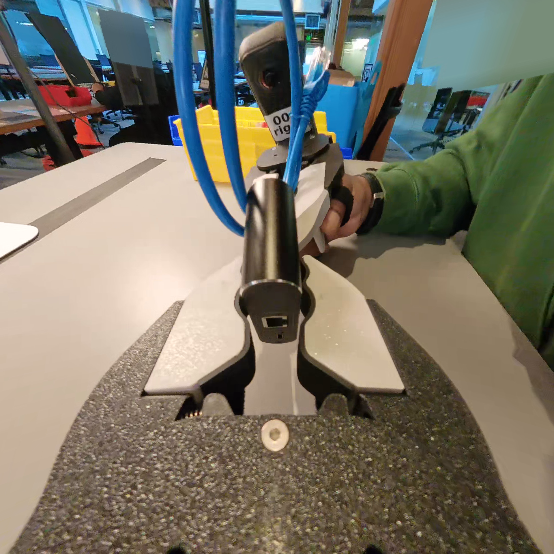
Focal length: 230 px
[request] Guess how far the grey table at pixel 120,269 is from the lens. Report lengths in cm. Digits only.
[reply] 27.0
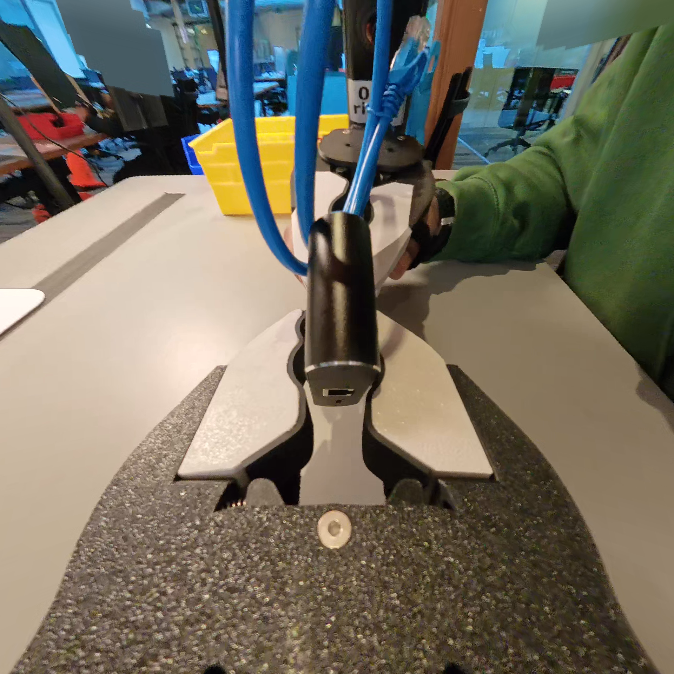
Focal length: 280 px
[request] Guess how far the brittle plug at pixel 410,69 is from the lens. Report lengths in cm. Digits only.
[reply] 13.2
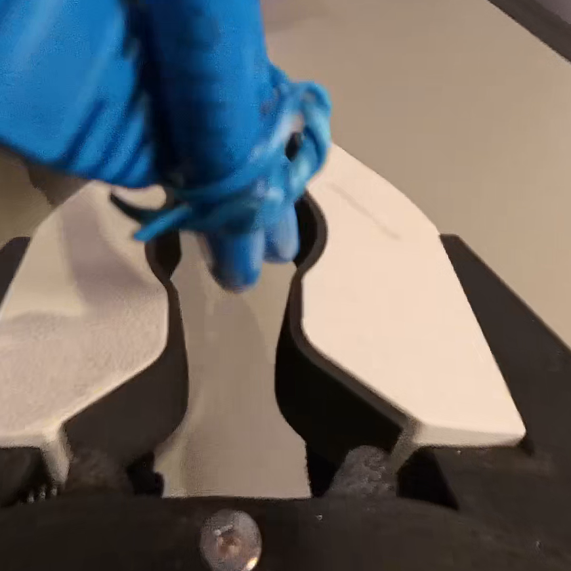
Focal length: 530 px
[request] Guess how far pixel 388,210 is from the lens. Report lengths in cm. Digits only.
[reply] 10.2
